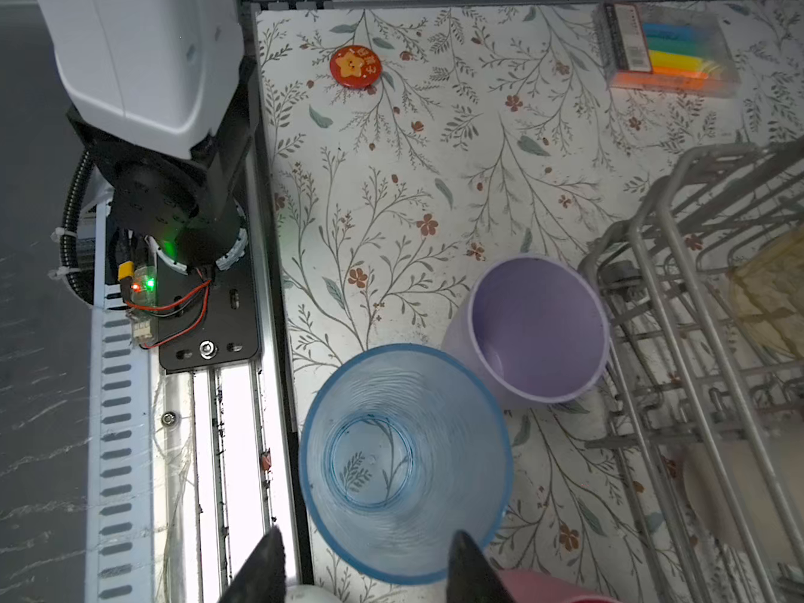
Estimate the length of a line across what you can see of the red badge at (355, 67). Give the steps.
True size ≈ 5.0 cm
Opposite edges: (329, 67), (382, 67)
Size in the image = 382 − 329 = 53 px
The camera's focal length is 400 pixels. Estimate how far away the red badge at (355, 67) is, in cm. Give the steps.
Depth = focal length × true size ÷ size in the image = 400 × 5.0 ÷ 53 = 37.7 cm
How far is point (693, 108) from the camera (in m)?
0.420
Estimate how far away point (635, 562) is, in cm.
28.3
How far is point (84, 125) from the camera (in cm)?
18.3
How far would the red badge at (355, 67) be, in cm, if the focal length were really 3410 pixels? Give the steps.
Depth = focal length × true size ÷ size in the image = 3410 × 5.0 ÷ 53 = 321.7 cm
